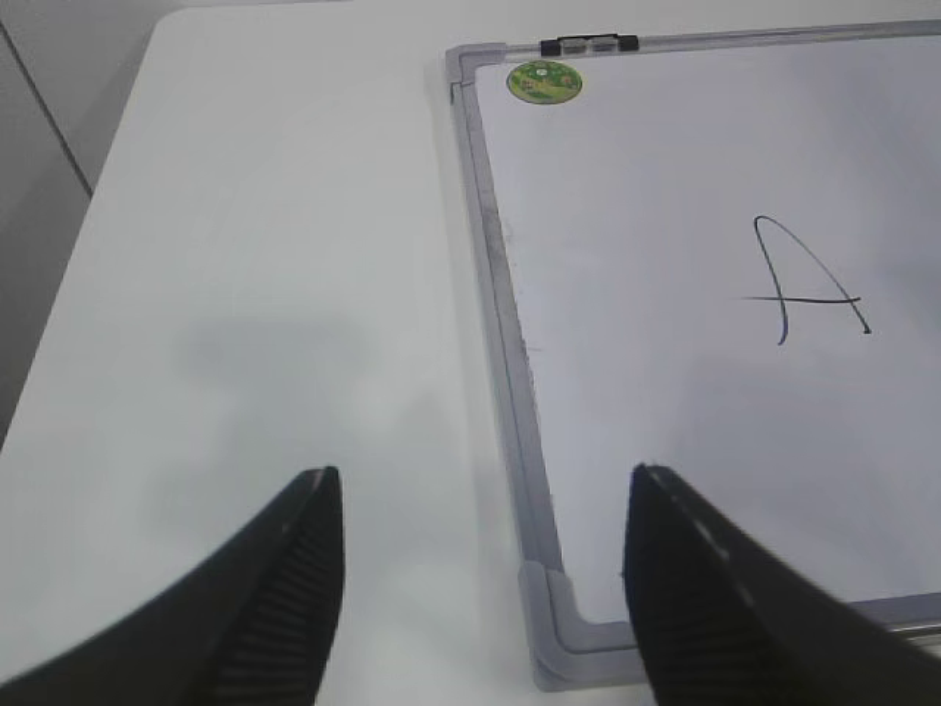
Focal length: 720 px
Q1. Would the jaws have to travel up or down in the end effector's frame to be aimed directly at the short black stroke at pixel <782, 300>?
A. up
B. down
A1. B

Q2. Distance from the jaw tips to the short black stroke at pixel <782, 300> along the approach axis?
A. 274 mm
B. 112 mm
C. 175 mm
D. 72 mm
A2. A

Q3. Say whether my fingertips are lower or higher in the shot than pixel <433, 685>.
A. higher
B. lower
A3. A

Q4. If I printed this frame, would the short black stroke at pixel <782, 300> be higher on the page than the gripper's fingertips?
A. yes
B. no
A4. A

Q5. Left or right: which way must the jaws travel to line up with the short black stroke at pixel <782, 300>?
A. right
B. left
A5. A

